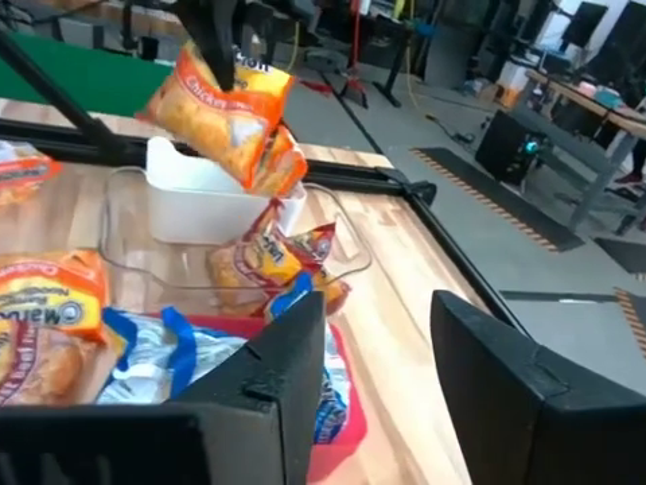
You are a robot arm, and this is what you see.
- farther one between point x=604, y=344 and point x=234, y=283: Point x=604, y=344
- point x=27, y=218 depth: 52 centimetres
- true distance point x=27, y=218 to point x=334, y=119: 351 centimetres
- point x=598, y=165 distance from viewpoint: 311 centimetres
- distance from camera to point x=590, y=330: 220 centimetres
